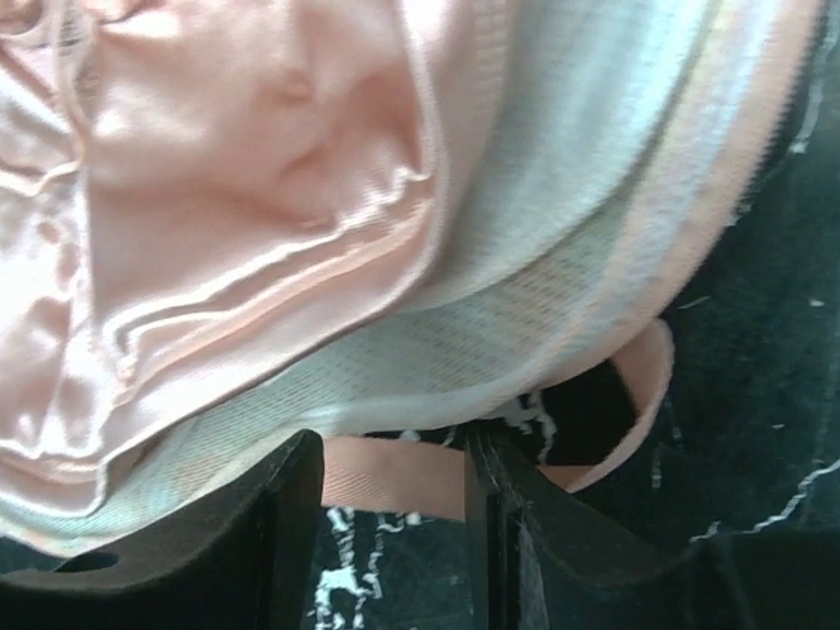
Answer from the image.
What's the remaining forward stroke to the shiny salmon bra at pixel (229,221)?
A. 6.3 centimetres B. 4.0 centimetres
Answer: B. 4.0 centimetres
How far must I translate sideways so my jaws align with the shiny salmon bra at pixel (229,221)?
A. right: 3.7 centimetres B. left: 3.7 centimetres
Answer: B. left: 3.7 centimetres
